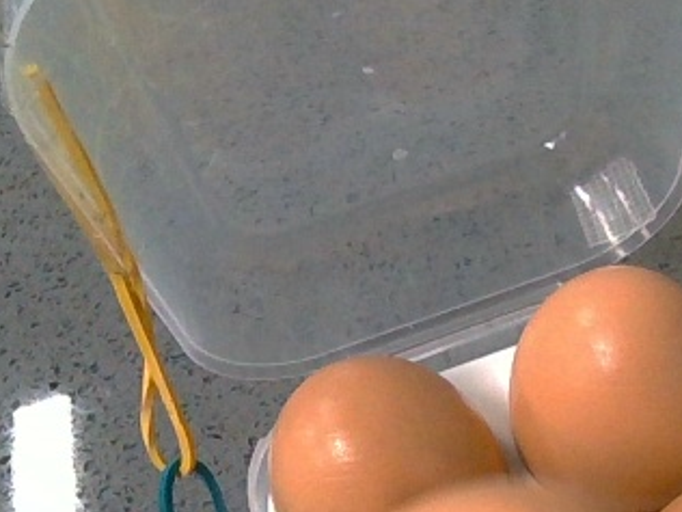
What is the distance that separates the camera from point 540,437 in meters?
0.15

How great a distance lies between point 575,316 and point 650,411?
0.068 ft

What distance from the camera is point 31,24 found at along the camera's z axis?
0.343 feet

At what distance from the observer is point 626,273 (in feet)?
0.49

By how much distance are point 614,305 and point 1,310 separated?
202 mm

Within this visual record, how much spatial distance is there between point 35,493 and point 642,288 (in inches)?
6.33

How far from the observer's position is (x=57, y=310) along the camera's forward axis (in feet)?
0.89

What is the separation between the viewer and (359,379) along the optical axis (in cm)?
14.5

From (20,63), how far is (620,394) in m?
0.10

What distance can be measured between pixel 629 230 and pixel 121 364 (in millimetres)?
146

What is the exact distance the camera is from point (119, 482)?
21.8 centimetres

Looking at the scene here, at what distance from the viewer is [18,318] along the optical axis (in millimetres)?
272

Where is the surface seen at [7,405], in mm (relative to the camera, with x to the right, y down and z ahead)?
(-92, 42, 247)

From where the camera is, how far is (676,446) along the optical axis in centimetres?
13.8

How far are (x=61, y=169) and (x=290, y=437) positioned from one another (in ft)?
0.18

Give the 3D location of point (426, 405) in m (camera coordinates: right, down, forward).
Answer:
(0.014, 0.025, 0.143)

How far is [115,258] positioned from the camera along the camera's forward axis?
0.13 metres

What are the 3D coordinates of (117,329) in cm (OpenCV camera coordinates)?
(-6.5, 2.2, 25.8)
